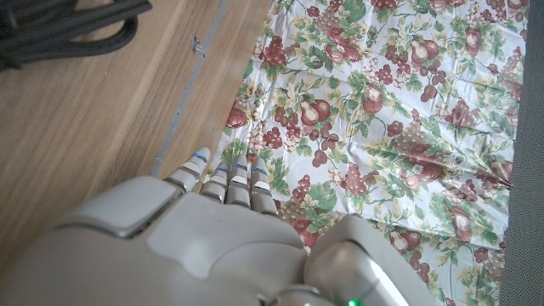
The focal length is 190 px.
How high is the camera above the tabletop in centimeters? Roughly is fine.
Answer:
12
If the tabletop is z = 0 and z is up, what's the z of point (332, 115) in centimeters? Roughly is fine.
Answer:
27
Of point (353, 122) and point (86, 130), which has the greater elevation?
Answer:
point (353, 122)
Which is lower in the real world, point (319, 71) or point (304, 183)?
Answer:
point (319, 71)
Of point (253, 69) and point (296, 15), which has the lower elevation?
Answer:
point (253, 69)
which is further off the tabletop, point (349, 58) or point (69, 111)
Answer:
point (349, 58)
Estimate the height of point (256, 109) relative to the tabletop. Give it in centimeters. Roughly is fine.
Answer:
6
